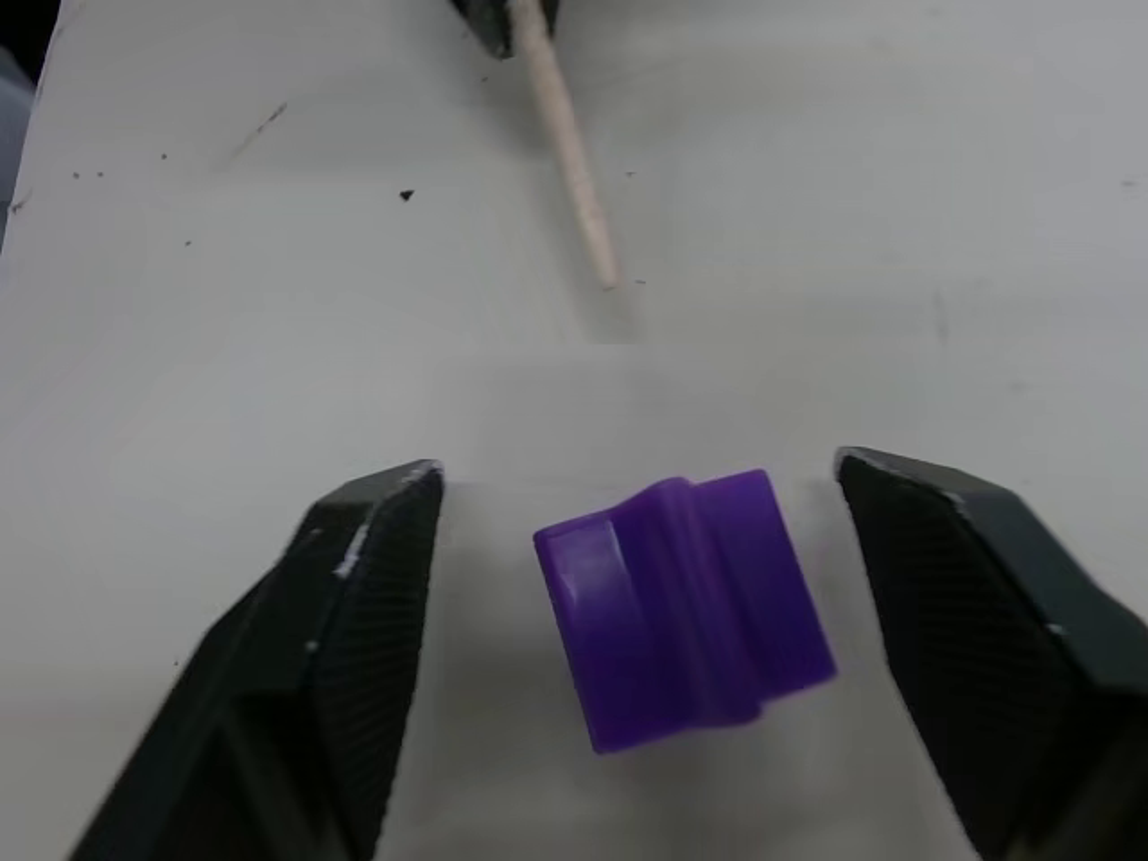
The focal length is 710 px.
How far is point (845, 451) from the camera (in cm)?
10.8
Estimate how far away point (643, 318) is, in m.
0.121
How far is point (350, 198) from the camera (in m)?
0.128
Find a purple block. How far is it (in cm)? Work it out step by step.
Location: (684, 605)
Endpoints: (642, 492), (720, 725)
Size in the image = √((720 − 642)² + (725 − 492)²) = 246 px
Physical size ≈ 2.9 cm
Depth = focal length × physical size / size in the image = 710 × 2.9 / 246 = 8.4 cm
